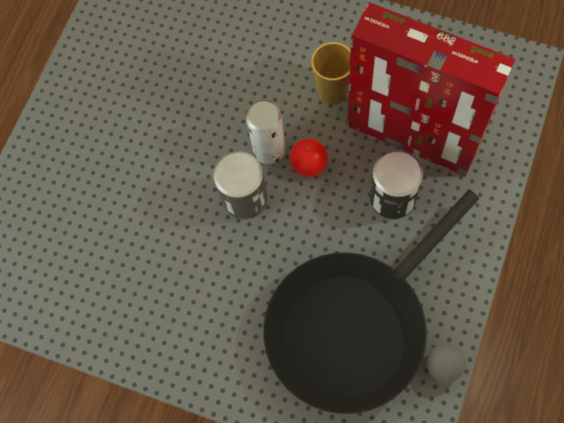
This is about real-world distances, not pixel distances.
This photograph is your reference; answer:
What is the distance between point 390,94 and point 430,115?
65mm

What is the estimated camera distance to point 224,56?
4.717 feet

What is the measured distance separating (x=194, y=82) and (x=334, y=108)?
24.5cm

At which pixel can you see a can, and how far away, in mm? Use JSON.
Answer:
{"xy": [241, 185], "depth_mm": 1237}

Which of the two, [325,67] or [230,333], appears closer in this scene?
[230,333]

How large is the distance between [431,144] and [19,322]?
70.0 centimetres

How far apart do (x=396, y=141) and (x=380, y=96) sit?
5.20 inches

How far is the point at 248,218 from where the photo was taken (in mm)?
1330

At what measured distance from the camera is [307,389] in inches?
48.31

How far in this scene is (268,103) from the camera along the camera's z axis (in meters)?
1.253

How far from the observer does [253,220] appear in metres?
1.334

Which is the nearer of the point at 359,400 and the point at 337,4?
the point at 359,400

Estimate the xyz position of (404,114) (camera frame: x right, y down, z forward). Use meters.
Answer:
(0.183, -0.146, 1.244)

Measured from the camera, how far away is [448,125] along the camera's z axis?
1210mm

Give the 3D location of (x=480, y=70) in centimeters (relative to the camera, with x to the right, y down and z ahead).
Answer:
(25.9, -18.3, 108.3)

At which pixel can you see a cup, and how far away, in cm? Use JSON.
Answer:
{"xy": [331, 66], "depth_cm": 137.0}

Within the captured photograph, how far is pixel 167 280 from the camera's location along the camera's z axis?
4.292ft

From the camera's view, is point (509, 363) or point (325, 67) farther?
point (509, 363)

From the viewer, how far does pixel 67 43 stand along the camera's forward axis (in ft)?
4.802
